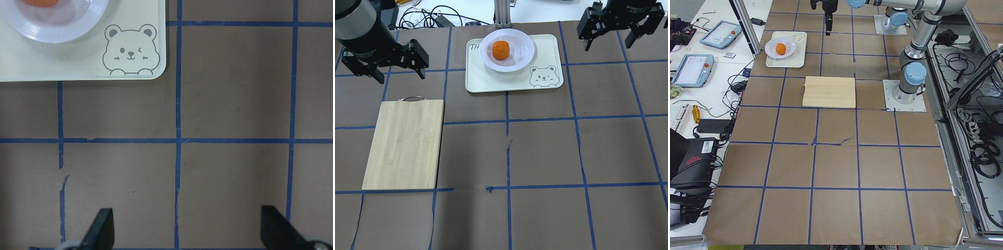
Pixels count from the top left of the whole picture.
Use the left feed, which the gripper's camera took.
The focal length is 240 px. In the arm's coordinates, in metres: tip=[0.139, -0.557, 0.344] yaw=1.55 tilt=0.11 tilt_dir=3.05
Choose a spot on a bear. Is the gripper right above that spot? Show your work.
Bear: pixel (130, 49)
Where the gripper would land: (172, 151)
Gap right in the image: about -0.082 m
Gap up in the image: about 0.211 m
Image right, in the arm's axes = (cos(yaw), sin(yaw)) = (cos(1.55), sin(1.55)) = (0.021, 1.000)
Image up, in the arm's axes = (-sin(yaw), cos(yaw)) = (-1.000, 0.021)
Move = gap right * image right + gap up * image up = -0.082 * (0.021, 1.000) + 0.211 * (-1.000, 0.021) = (-0.213, -0.078) m
Goal = tip + move = (0.139, -0.557) + (-0.213, -0.078) = (-0.074, -0.635) m
Length of the move = sqrt((-0.213)^2 + (-0.078)^2) = 0.227 m
Lined up (within 0.02 m)? 0.227 >= 0.02, so no
